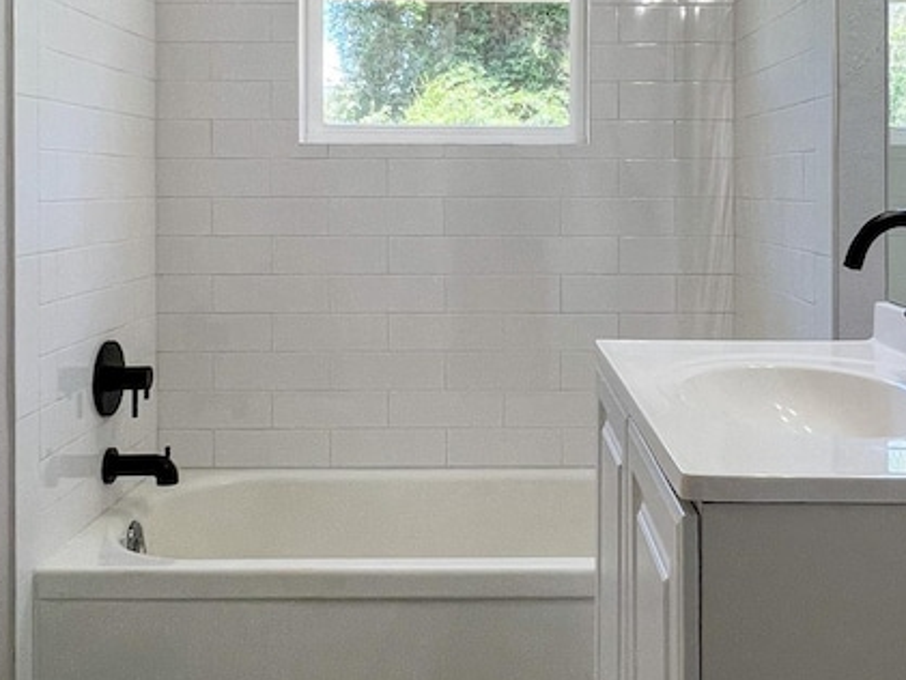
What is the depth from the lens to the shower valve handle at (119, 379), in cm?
252.1
